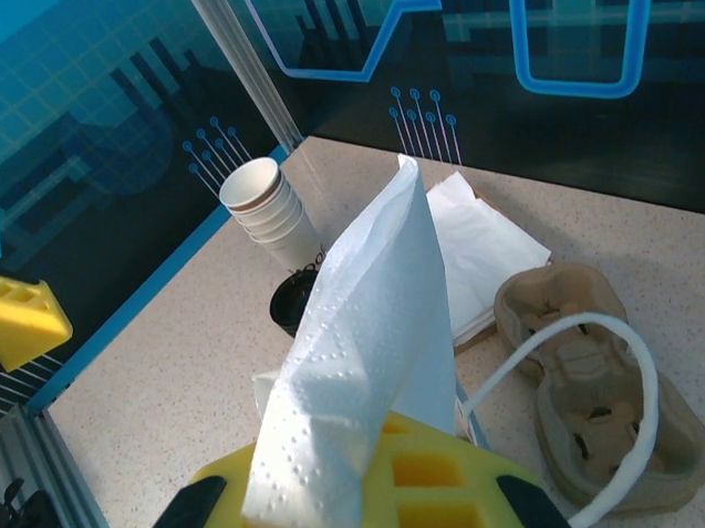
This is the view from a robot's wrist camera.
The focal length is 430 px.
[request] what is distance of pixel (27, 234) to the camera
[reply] 0.690 meters
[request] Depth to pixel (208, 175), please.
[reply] 0.882 meters
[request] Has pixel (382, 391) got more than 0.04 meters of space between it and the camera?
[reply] Yep
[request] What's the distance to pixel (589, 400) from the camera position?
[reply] 0.359 meters
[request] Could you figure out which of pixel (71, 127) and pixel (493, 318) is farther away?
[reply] Pixel (71, 127)
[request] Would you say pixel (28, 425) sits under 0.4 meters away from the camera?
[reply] Nope
